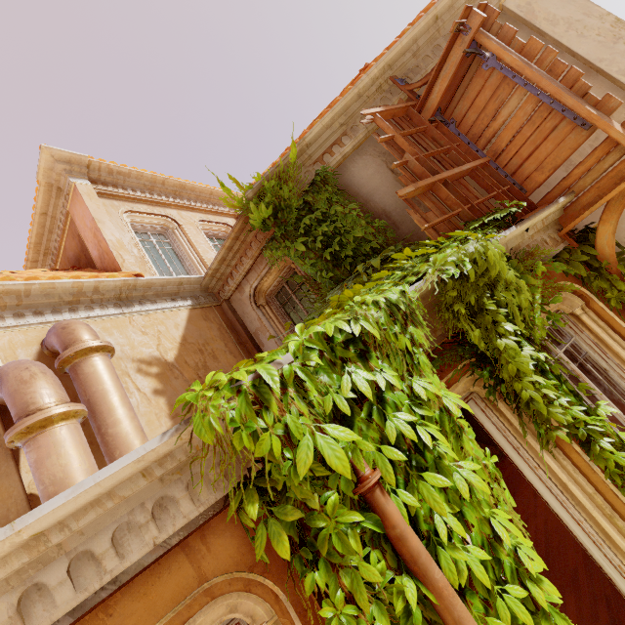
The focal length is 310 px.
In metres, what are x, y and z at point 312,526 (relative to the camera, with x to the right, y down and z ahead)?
(0.00, 1.31, 1.90)

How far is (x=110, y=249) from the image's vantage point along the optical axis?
22.2ft

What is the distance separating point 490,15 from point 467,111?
45.8 inches

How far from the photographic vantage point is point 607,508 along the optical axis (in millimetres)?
3053

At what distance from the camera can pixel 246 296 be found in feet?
25.1

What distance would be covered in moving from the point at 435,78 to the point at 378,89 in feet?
3.78

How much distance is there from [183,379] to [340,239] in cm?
404

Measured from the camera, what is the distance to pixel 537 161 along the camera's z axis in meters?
4.70

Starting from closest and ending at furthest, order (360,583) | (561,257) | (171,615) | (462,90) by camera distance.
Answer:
1. (360,583)
2. (171,615)
3. (561,257)
4. (462,90)

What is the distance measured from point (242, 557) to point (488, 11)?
7022 millimetres

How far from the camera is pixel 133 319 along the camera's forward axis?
6.25m

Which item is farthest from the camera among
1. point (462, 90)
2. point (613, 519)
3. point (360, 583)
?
point (462, 90)

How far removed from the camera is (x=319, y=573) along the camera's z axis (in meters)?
1.85

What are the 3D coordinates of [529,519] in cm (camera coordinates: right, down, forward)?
(441, 419, 634)

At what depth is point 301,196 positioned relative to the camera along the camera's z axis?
6.41m

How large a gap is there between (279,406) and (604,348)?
4.86 metres

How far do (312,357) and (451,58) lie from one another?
5.33m

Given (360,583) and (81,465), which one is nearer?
(360,583)

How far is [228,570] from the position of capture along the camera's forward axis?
6.97 feet

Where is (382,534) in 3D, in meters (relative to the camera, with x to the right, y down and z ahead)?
(0.45, 1.42, 2.00)

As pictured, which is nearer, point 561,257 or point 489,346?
point 489,346

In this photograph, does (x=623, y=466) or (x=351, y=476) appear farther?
(x=623, y=466)

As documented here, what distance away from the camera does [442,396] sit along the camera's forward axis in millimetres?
2527
